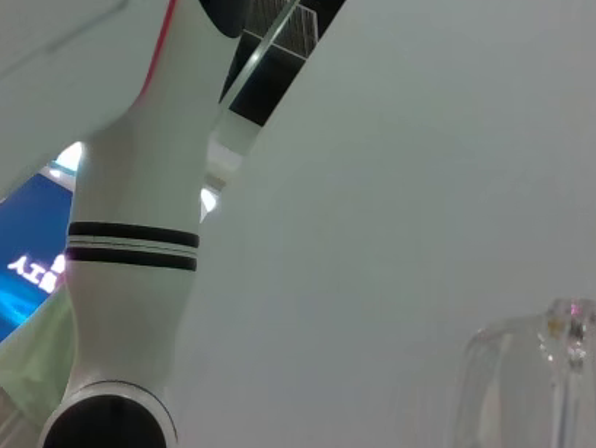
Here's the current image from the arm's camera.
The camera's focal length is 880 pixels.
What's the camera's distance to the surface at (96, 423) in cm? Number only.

38.5

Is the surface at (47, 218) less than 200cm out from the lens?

No.

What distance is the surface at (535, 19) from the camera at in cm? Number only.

69.4

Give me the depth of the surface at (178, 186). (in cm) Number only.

41.0

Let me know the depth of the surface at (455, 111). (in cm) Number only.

67.4

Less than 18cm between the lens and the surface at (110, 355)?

No.

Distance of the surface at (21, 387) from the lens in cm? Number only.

185.9

